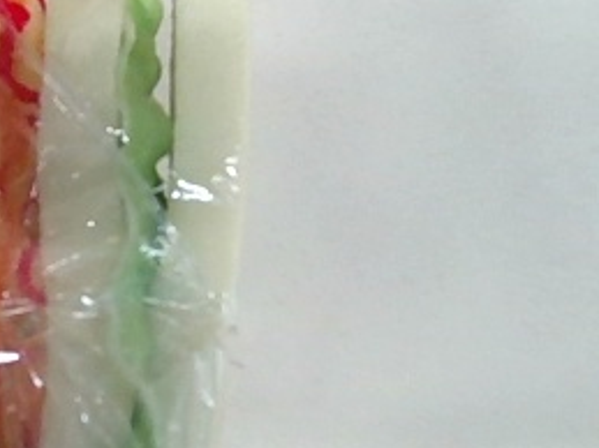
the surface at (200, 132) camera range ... 0.144 m
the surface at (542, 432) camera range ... 0.306 m
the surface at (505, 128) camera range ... 0.271 m
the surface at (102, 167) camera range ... 0.131 m
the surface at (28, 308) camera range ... 0.119 m
